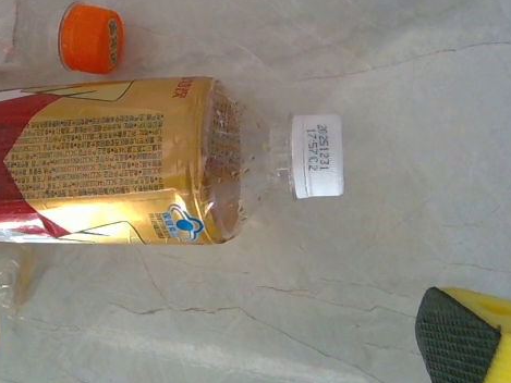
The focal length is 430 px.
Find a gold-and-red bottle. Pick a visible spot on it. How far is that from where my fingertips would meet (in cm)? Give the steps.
Where the fingertips would meet: at (205, 312), depth: about 9.3 cm
Gold-and-red bottle: at (73, 161), depth: about 15.3 cm
Forward = object depth - fingertip depth = 15.3 - 9.3 = 6.0 cm
Right of the fingertips: about -4.6 cm
Down from the fingertips: about -3.1 cm
Straight-line distance = sqrt(forward^2 + right^2 + down^2) = sqrt(6.0^2 + (-4.6)^2 + (-3.1)^2) = 8.2 cm
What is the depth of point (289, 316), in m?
0.197
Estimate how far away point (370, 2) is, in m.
0.180
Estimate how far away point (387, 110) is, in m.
0.181
